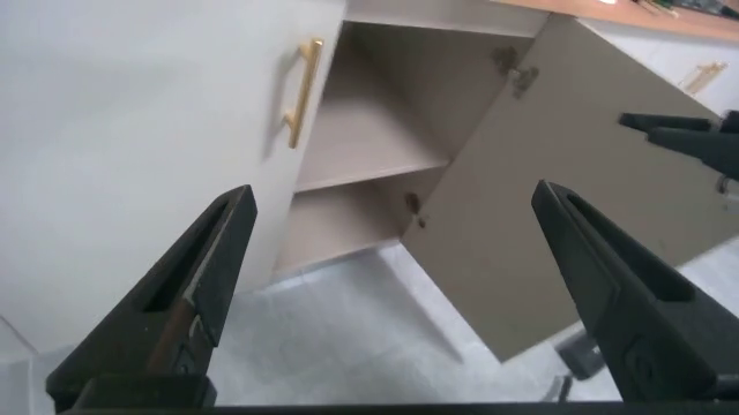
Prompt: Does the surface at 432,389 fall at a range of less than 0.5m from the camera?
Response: No

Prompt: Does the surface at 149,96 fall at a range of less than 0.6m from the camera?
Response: Yes

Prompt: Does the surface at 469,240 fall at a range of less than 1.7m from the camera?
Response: Yes

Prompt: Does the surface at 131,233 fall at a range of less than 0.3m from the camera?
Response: No

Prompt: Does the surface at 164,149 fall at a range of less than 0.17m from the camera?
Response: No

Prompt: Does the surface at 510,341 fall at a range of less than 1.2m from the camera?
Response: Yes

